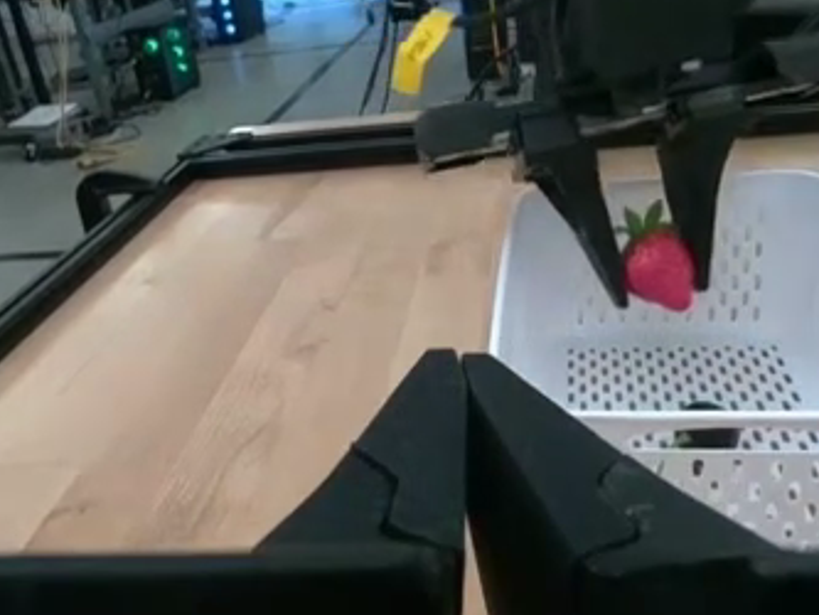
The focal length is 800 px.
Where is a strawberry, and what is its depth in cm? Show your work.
Location: (660, 264)
Opposite edges: (625, 259), (688, 256)
Span in the image = sqrt((688 - 625)**2 + (259 - 256)**2) = 63 px
Actual span ~ 2.6 cm
Depth = focal length * actual span / span in the image = 800 * 2.6 / 63 = 33.0 cm
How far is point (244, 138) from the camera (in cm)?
79.0
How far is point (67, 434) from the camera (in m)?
0.40
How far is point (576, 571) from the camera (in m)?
0.06
